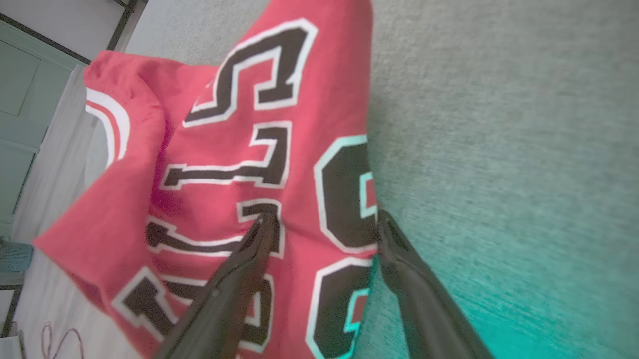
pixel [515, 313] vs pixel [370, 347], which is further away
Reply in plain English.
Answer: Pixel [370, 347] is further.
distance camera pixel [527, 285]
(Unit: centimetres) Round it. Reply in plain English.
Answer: Pixel [527, 285] sits about 7 cm away.
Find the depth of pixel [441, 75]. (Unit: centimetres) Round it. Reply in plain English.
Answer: About 10 cm.
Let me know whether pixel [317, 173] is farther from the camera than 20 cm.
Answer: No.
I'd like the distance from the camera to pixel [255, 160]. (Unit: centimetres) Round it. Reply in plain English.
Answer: That's 10 cm.
